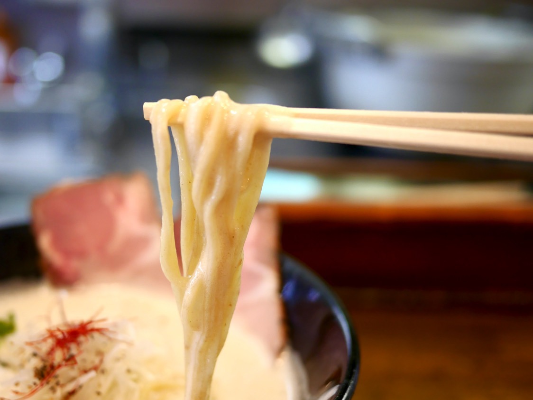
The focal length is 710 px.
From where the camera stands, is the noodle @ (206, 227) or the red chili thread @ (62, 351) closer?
The noodle.
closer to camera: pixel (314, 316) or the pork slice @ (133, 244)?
Pixel (314, 316).
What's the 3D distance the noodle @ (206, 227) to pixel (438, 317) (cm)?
19.1 centimetres.
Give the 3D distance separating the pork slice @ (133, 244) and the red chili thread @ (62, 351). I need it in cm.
8.6 centimetres.
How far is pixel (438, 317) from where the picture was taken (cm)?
38.5 centimetres.
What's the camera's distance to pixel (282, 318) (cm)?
31.1 centimetres.
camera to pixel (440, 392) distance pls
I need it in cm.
33.5 centimetres.
